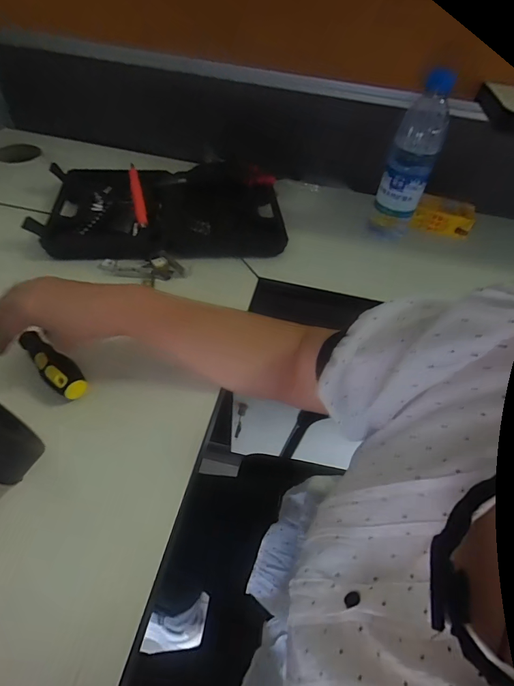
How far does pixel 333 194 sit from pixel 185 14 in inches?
13.37

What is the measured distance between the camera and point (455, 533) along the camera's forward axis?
0.652ft

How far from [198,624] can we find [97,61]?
1.06m

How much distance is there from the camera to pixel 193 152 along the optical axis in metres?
0.73

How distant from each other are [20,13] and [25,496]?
0.82m

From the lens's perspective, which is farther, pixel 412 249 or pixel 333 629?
pixel 412 249

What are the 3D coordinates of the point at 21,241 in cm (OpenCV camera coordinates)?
(-33.6, -14.4, 54.5)

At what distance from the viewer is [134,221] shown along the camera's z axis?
22.37 inches

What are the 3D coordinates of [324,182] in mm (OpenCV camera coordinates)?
(125, -300, 712)

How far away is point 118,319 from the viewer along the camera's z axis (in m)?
0.34

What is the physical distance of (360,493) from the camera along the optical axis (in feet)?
0.93

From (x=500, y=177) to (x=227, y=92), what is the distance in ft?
1.50

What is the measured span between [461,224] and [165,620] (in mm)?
876

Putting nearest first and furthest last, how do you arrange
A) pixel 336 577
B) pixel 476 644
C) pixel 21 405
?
pixel 476 644 → pixel 336 577 → pixel 21 405

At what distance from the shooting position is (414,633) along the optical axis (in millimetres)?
215

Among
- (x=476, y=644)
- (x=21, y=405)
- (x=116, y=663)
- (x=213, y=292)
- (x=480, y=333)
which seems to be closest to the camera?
(x=476, y=644)

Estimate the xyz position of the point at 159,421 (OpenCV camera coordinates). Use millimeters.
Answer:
(-105, 85, 412)

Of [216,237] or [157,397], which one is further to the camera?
[216,237]

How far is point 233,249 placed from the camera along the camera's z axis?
564 millimetres

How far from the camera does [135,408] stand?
1.331ft

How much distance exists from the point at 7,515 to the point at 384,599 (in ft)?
1.09

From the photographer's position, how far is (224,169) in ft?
2.10
